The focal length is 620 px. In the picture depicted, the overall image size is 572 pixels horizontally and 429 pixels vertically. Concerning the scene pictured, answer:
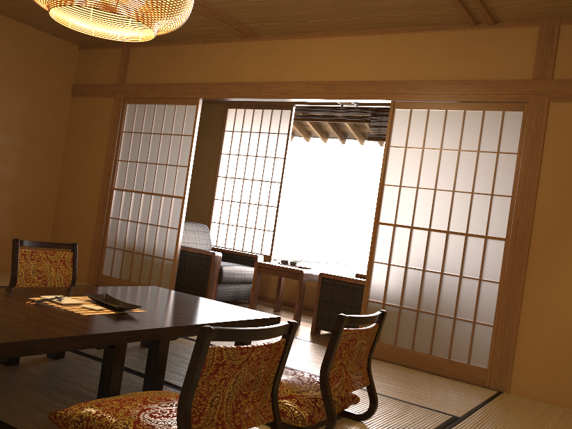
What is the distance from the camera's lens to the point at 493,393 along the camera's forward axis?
4058 mm

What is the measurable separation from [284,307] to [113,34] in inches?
165

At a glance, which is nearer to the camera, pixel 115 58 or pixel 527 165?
pixel 527 165

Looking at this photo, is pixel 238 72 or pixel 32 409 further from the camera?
pixel 238 72

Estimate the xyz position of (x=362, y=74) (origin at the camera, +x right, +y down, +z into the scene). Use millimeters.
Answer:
(597, -1097, 4882)

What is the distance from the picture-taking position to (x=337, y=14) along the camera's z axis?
466 cm

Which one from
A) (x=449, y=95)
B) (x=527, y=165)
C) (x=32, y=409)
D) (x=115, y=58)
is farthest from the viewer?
(x=115, y=58)

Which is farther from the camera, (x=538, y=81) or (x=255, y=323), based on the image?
(x=538, y=81)

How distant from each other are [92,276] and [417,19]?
3960 millimetres

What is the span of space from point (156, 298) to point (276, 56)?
2650mm

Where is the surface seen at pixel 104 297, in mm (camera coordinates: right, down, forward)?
(-932, 428, 3136)

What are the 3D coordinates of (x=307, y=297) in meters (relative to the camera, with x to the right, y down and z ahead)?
(0.24, 0.92, 6.84)

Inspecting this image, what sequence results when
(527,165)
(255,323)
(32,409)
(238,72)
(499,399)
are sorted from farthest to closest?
(238,72) > (527,165) > (499,399) > (255,323) > (32,409)

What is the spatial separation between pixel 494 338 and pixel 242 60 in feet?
10.2

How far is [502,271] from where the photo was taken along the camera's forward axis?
4.24 m

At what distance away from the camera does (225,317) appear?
10.5ft

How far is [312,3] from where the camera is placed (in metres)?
4.48

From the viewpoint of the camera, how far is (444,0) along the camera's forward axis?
412cm

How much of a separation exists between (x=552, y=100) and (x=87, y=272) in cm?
456

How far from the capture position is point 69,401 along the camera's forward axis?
2.61 meters

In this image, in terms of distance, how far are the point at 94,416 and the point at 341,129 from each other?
22.5ft

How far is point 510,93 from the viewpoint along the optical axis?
428cm

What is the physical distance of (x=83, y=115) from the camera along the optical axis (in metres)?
6.53
